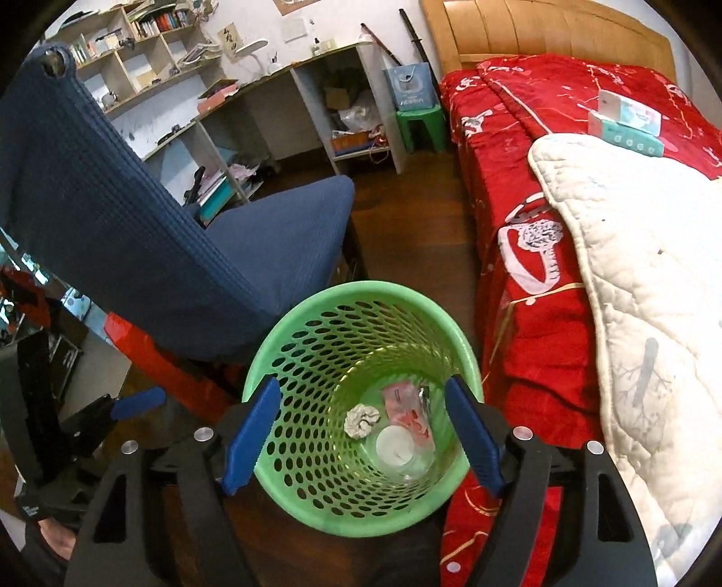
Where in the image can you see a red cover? column 533, row 280
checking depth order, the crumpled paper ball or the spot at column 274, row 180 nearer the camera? The crumpled paper ball.
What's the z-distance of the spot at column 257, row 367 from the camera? 12.6 inches.
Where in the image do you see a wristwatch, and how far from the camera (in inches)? No wristwatch visible.
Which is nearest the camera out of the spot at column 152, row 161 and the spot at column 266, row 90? The spot at column 152, row 161.
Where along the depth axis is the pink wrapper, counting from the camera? 17.2 inches.
